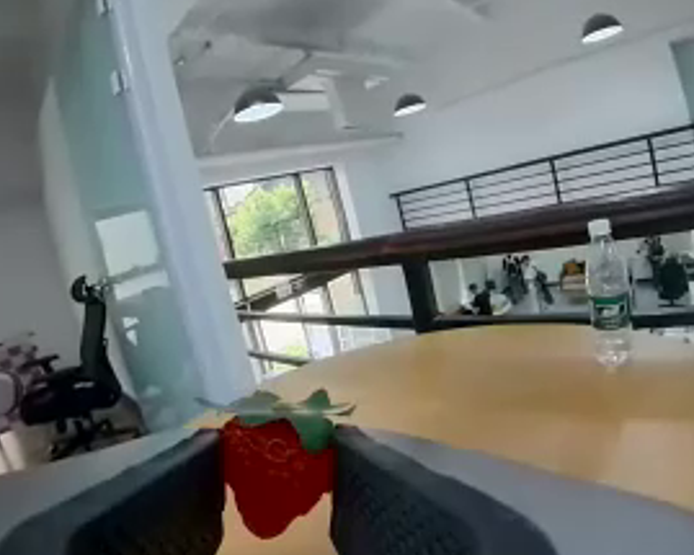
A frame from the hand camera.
* **Distance (the red strawberry located at (279,471), point (545,3)):** 676 cm
* **farther item, point (305,499) vs point (597,91):** point (597,91)
* **distance from point (367,27) to point (597,91):** 347 cm
* **the red strawberry located at (279,471) distance from viewpoint:** 10 cm
* **camera distance point (367,27) minus point (470,357):** 415 cm
* **point (635,212) distance to camera:** 61 cm
* **point (545,3) observed depth:** 468 cm
* **distance camera to point (432,158):** 680 cm
